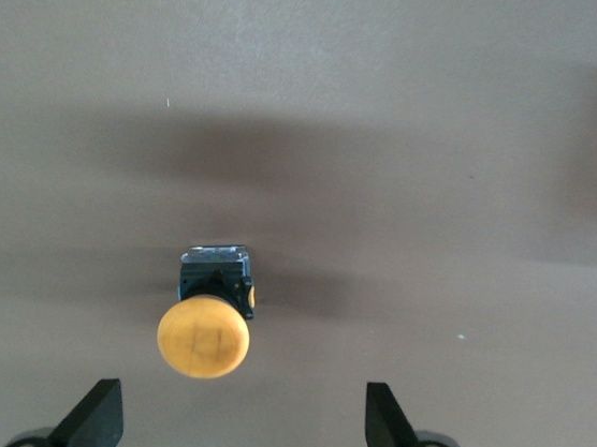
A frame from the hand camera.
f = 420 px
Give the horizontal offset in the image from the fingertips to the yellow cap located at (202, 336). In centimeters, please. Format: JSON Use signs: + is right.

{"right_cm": -2.0}

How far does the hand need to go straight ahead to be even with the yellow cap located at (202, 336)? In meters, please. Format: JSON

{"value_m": 0.012}

